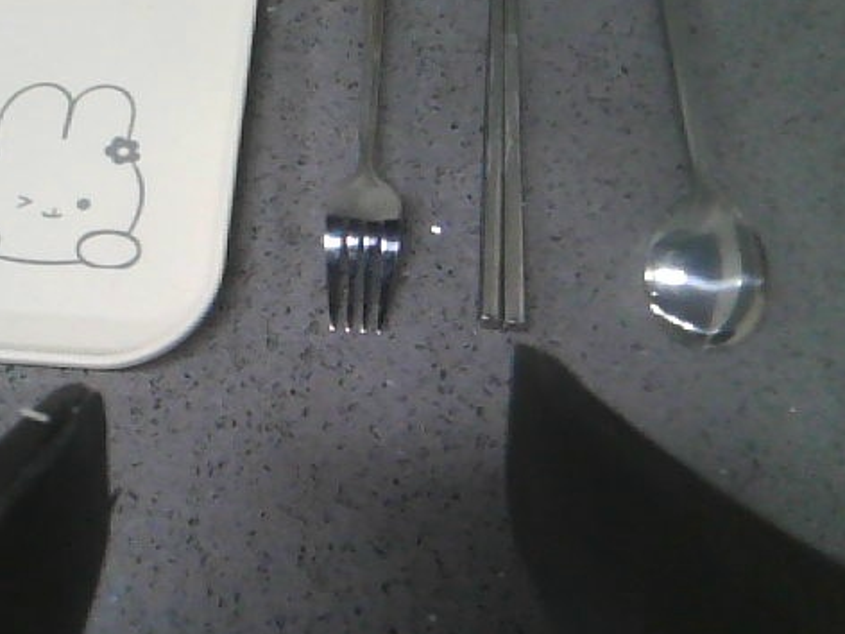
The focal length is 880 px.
Question: how far till the fingertips are even with the fork at pixel <371, 176>
A rough figure will do.
Answer: It's 18 cm.

Question: What left-right shift would put the TCP in line with the fork at pixel <371, 176>? A rough figure will do.
Answer: About 2 cm right.

